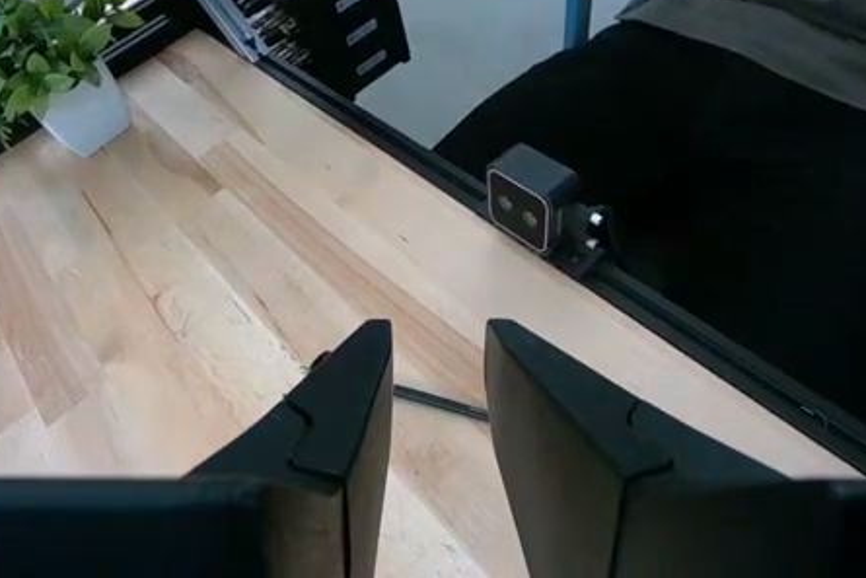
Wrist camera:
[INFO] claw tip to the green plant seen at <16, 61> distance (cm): 44
